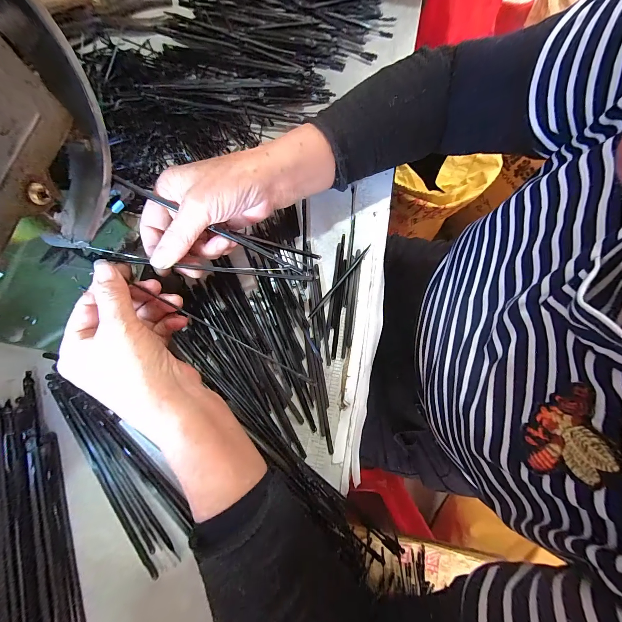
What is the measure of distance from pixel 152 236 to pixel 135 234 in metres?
0.038

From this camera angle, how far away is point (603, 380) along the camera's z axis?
0.146 meters

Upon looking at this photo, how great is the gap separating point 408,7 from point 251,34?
21.7cm

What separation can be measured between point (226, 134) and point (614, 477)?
1.326 ft

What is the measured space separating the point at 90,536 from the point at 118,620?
0.209ft

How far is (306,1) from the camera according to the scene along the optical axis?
0.356 meters

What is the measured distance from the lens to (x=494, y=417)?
18.4cm

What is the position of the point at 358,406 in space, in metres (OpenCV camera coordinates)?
(0.041, 0.084, 0.244)

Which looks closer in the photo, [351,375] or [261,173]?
[261,173]

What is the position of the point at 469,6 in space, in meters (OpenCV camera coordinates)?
(0.312, -0.598, 0.548)

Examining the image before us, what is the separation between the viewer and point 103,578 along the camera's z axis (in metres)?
0.218

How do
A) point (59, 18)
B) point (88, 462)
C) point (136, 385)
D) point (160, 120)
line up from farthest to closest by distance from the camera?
point (59, 18) > point (160, 120) > point (88, 462) > point (136, 385)

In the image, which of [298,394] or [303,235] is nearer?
[298,394]

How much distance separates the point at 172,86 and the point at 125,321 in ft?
0.952

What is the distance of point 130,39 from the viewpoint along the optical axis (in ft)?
1.157

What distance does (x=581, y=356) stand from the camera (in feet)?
0.523

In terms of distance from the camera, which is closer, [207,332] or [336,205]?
[207,332]

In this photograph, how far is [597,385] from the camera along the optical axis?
0.148m

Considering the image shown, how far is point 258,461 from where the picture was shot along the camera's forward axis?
190mm

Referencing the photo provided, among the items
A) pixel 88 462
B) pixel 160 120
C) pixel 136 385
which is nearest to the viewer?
pixel 136 385

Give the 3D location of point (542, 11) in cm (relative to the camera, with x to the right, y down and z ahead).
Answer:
(49.2, -63.6, 59.3)

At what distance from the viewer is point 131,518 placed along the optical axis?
0.231m

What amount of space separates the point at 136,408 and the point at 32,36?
202mm
